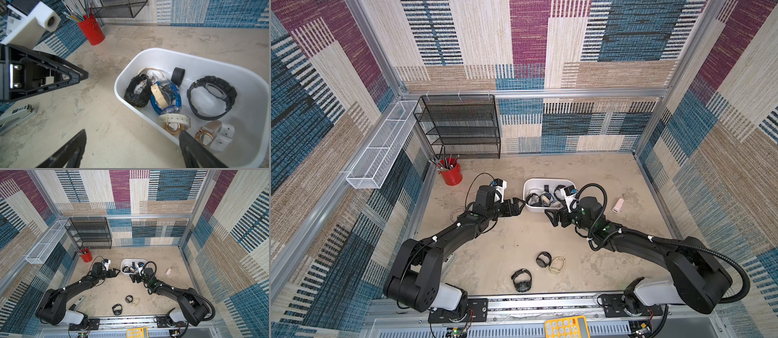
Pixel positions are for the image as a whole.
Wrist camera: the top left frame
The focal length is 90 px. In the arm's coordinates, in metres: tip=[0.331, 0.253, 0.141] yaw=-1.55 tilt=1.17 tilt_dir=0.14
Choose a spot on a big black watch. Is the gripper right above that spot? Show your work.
Big black watch: at (212, 95)
Where the gripper would land: (150, 152)
Offset right in the picture ≈ 0.151 m
Offset up in the picture ≈ 0.095 m
Picture right, in the arm's axes = (cos(yaw), sin(yaw)) = (cos(-1.55), sin(-1.55)) = (0.021, -1.000)
Picture up, in the arm's axes = (-sin(yaw), cos(yaw)) = (1.000, 0.021)
Move = offset right · picture right + offset up · picture up = 0.151 · (0.021, -1.000) + 0.095 · (1.000, 0.021) = (0.098, -0.149) m
Goal = tip + move = (0.331, 0.253) + (0.098, -0.149) = (0.429, 0.104) m
Distance to move = √(0.098² + (-0.149)²) = 0.178 m
Lined up (within 0.02 m)? 0.178 ≥ 0.02, so no
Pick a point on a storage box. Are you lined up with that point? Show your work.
Storage box: at (159, 50)
Where the gripper would land: (150, 152)
Offset right in the picture ≈ 0.058 m
Offset up in the picture ≈ 0.203 m
Picture right, in the arm's axes = (cos(yaw), sin(yaw)) = (cos(-1.55), sin(-1.55)) = (0.021, -1.000)
Picture up, in the arm's axes = (-sin(yaw), cos(yaw)) = (1.000, 0.021)
Move = offset right · picture right + offset up · picture up = 0.058 · (0.021, -1.000) + 0.203 · (1.000, 0.021) = (0.204, -0.054) m
Goal = tip + move = (0.331, 0.253) + (0.204, -0.054) = (0.535, 0.199) m
Distance to move = √(0.204² + (-0.054)²) = 0.211 m
Lined up (within 0.02 m)? 0.211 ≥ 0.02, so no
